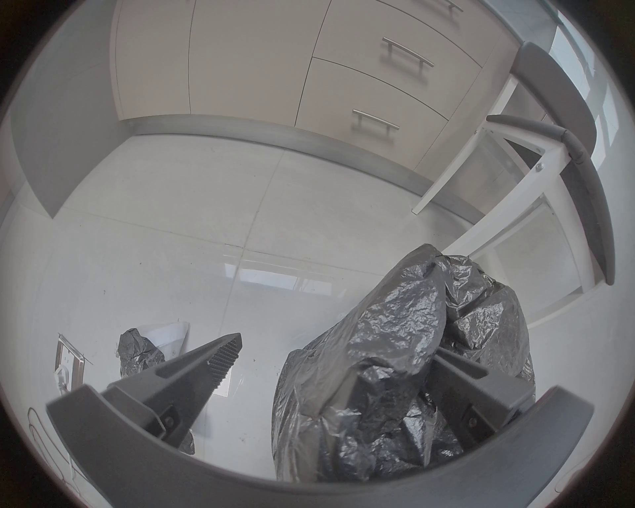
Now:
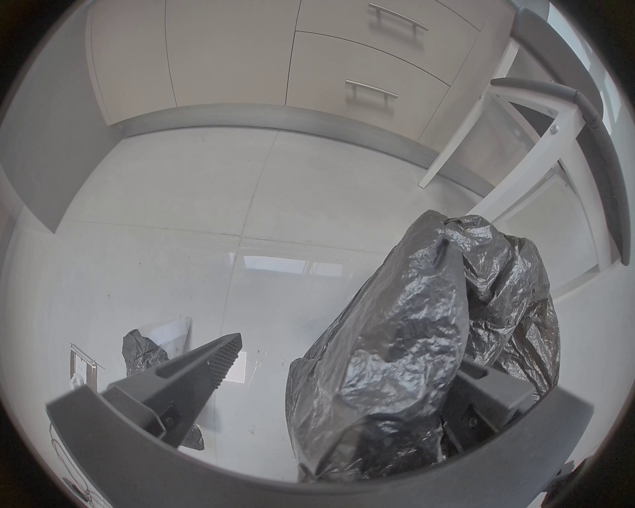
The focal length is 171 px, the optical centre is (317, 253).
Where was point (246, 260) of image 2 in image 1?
[243, 273]
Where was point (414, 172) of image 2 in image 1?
[409, 198]
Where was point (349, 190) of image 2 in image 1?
[347, 212]
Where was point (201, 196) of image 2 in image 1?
[207, 205]
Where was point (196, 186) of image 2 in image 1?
[203, 194]
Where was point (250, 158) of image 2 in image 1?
[257, 174]
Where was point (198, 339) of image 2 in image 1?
[194, 343]
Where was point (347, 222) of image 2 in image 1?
[344, 243]
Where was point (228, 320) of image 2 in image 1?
[225, 327]
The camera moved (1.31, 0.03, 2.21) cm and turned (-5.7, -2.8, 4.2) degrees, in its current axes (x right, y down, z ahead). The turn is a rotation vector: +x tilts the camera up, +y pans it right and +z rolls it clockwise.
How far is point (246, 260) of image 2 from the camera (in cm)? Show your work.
Match in image 1: (243, 273)
Lens distortion: small
With the camera's turn undone = (243, 273) rotated by (5.7, 2.8, -4.2) degrees = (254, 261)
Disparity in x = 254 - 246 = 8 px, too small to triangulate
Depth by eye ≈ 30.3 cm
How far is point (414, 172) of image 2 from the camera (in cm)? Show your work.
Match in image 1: (409, 198)
Lens distortion: too large to triangulate
Depth by eye ≈ 57.9 cm
